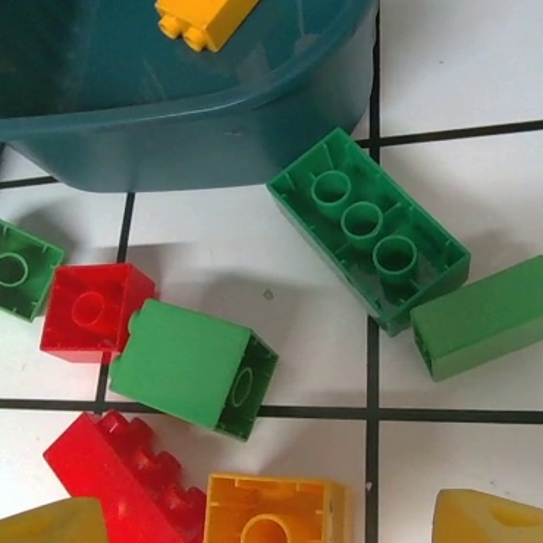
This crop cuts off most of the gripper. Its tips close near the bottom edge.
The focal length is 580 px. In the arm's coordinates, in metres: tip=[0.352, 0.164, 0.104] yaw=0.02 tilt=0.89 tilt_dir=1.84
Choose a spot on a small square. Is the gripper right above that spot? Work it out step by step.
Small square: pixel (8, 269)
Where the gripper would land: (332, 534)
Offset right in the picture ≈ -0.124 m
Offset up in the picture ≈ 0.099 m
Picture right, in the arm's axes = (cos(yaw), sin(yaw)) = (cos(0.02), sin(0.02)) = (1.000, 0.020)
Picture up, in the arm's axes = (-sin(yaw), cos(yaw)) = (-0.020, 1.000)
Move = offset right * picture right + offset up * picture up = -0.124 * (1.000, 0.020) + 0.099 * (-0.020, 1.000) = (-0.126, 0.097) m
Goal = tip + move = (0.352, 0.164) + (-0.126, 0.097) = (0.226, 0.261) m
Distance to move = sqrt((-0.126)^2 + 0.097^2) = 0.159 m
Lined up (within 0.02 m)? 0.159 >= 0.02, so no
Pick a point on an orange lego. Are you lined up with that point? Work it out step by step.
Orange lego: pixel (278, 533)
Where the gripper would land: (332, 534)
Offset right in the picture ≈ -0.015 m
Offset up in the picture ≈ 0.000 m
Picture right, in the arm's axes = (cos(yaw), sin(yaw)) = (cos(0.02), sin(0.02)) = (1.000, 0.020)
Picture up, in the arm's axes = (-sin(yaw), cos(yaw)) = (-0.020, 1.000)
Move = offset right * picture right + offset up * picture up = -0.015 * (1.000, 0.020) + 0.000 * (-0.020, 1.000) = (-0.015, 0.000) m
Goal = tip + move = (0.352, 0.164) + (-0.015, 0.000) = (0.337, 0.164) m
Distance to move = sqrt((-0.015)^2 + 0.000^2) = 0.015 m
Lined up (within 0.02 m)? 0.015 < 0.02, so yes
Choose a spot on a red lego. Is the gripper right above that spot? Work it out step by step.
Red lego: pixel (101, 458)
Where the gripper would land: (332, 534)
Offset right in the picture ≈ -0.069 m
Offset up in the picture ≈ 0.022 m
Picture right, in the arm's axes = (cos(yaw), sin(yaw)) = (cos(0.02), sin(0.02)) = (1.000, 0.020)
Picture up, in the arm's axes = (-sin(yaw), cos(yaw)) = (-0.020, 1.000)
Move = offset right * picture right + offset up * picture up = -0.069 * (1.000, 0.020) + 0.022 * (-0.020, 1.000) = (-0.069, 0.021) m
Goal = tip + move = (0.352, 0.164) + (-0.069, 0.021) = (0.283, 0.185) m
Distance to move = sqrt((-0.069)^2 + 0.021^2) = 0.072 m
Lined up (within 0.02 m)? 0.072 >= 0.02, so no
